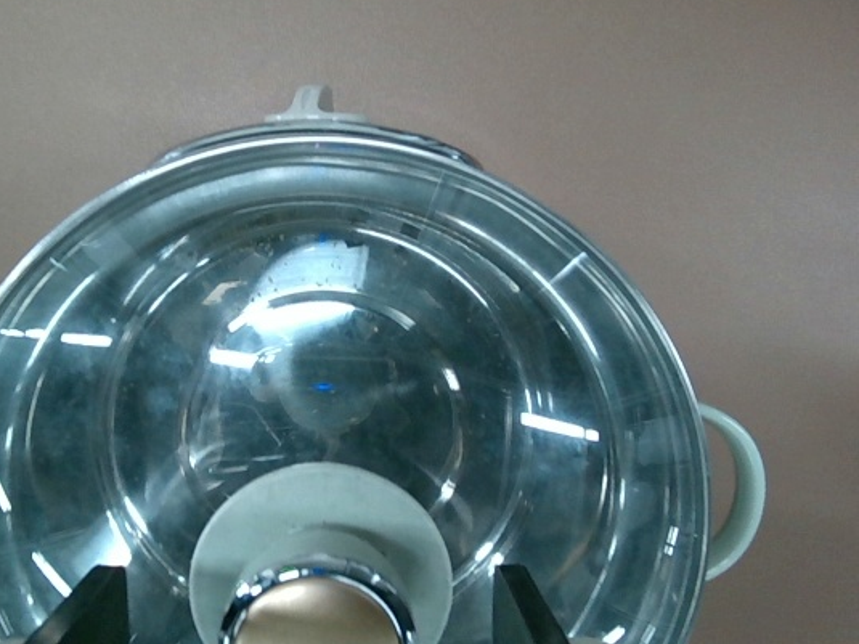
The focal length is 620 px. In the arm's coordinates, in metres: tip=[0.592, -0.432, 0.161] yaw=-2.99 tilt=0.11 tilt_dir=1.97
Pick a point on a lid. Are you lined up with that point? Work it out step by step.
Lid: at (301, 291)
Spot straight below the gripper: (311, 578)
Error right in the picture ~ -0.004 m
Error up in the picture ~ 0.068 m
Picture right, in the arm's axes = (cos(yaw), sin(yaw)) = (cos(-2.99), sin(-2.99)) = (-0.989, -0.151)
Picture up, in the arm's axes = (-sin(yaw), cos(yaw)) = (0.151, -0.989)
Move = error right * picture right + error up * picture up = -0.004 * (-0.989, -0.151) + 0.068 * (0.151, -0.989) = (0.014, -0.067) m
Goal = tip + move = (0.592, -0.432) + (0.014, -0.067) = (0.606, -0.499) m
Distance to move = sqrt(0.014**2 + (-0.067)**2) = 0.068 m
Lined up (within 0.02 m)? 0.068 >= 0.02, so no
